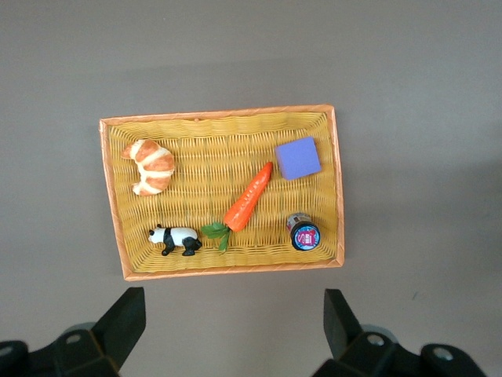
Please tell me the depth of the croissant as seen from the camera. Roughly is fine. Tell me briefly.
=> Close to 522 mm.
To pick up the basket, how wide is it across? Roughly is fine. Tell me briefly.
=> Somewhere near 278 mm.
what's the real distance the croissant seen at column 154, row 160 to the basket seen at column 220, row 148
Roughly is fine. Answer in a sentence.
=> That's roughly 122 mm.
how long the basket is? Roughly is fine. Answer in a sentence.
=> It's 398 mm long.
